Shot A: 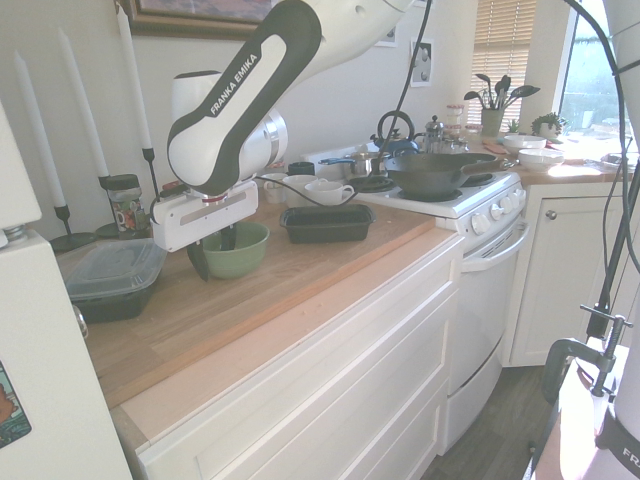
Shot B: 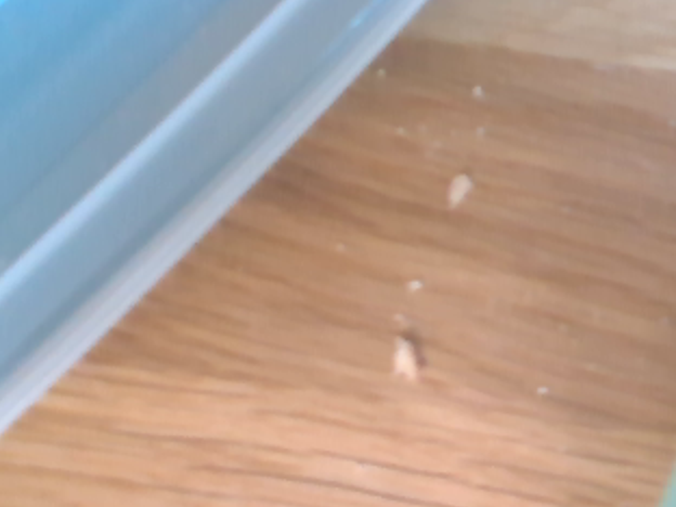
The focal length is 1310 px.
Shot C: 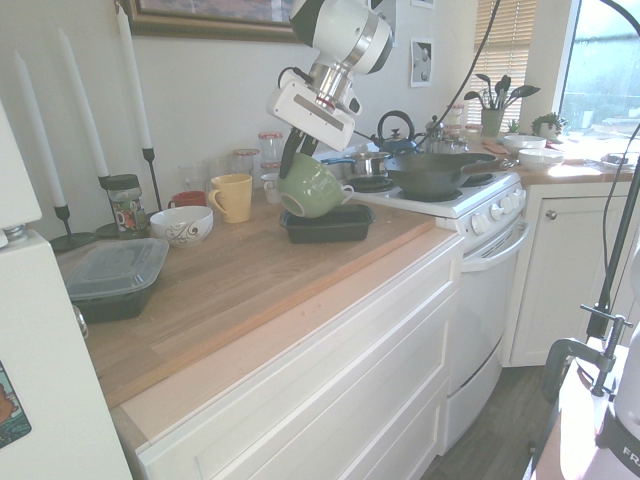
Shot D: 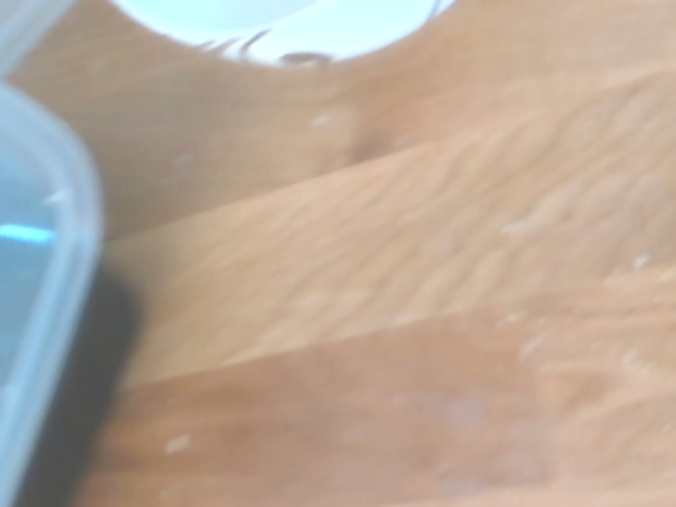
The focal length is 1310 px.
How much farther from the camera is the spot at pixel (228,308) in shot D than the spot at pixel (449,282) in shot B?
23.7 cm
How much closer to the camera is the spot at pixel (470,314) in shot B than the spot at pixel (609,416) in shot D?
16.1 cm
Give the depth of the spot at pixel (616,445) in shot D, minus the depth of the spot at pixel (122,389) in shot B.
16.1 cm
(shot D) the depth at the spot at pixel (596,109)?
~34.0 cm
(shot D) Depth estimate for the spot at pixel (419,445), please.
~35.5 cm
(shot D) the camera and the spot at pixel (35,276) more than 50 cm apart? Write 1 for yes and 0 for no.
0
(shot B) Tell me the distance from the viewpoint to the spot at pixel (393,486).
~15.8 cm
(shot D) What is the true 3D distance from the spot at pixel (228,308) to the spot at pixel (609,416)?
~12.9 cm
